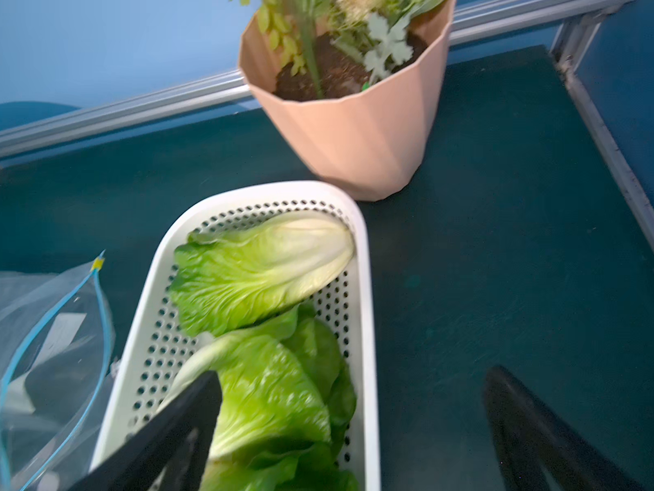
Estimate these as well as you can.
Would the tool's pointing direction hit within 5 cm of the cabbage located at (248, 273)? True or false? -> False
How far is the basket located at (158, 348) from me, looking through this camera (centimetres)? -> 29
Relative to where the hand is now, is the basket located at (158, 348) left or right? -> left
